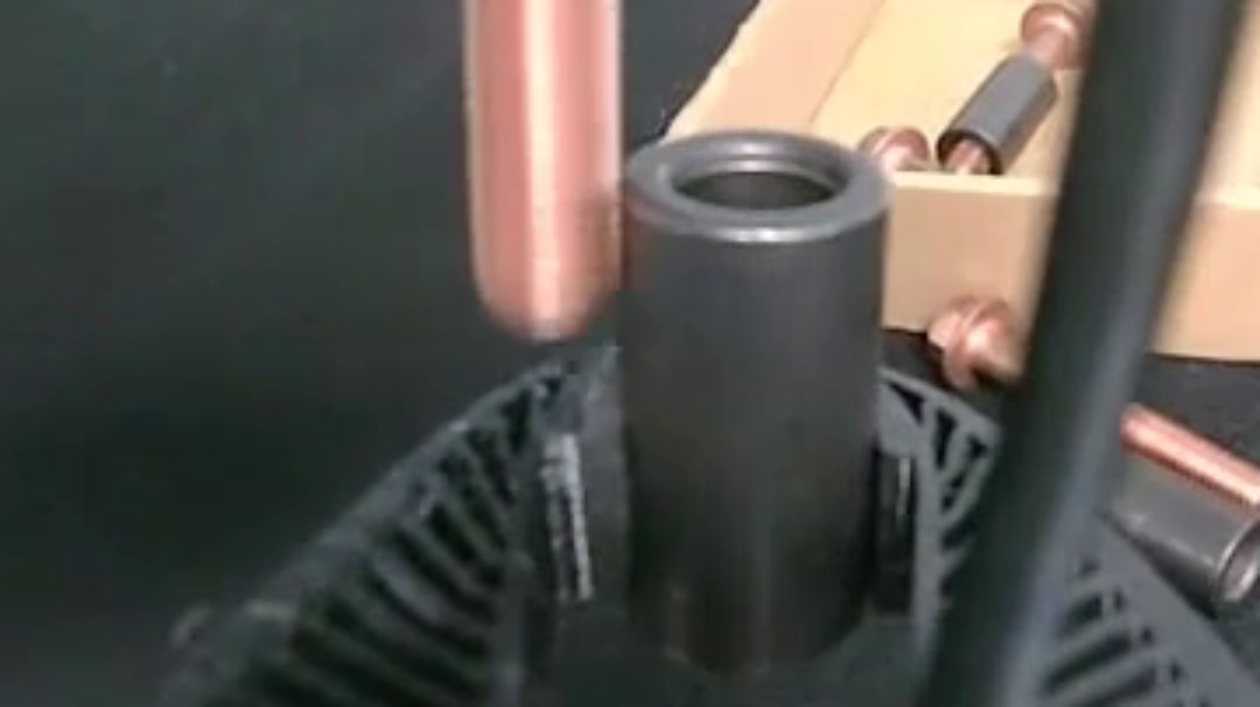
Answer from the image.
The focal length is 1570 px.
<question>Is the breadth of the black sleeve smaller than 4 centimeters?</question>
<answer>Yes</answer>
<question>Give the true size of the black sleeve along its longest axis. Answer in cm. Tell me briefly.</question>
<answer>Measured end to end, the black sleeve is approximately 4.1 centimeters.</answer>
<question>What distance is the black sleeve from the camera at, in cm? Tell me briefly.</question>
<answer>The distance from the camera to the black sleeve is 10.7 centimeters.</answer>
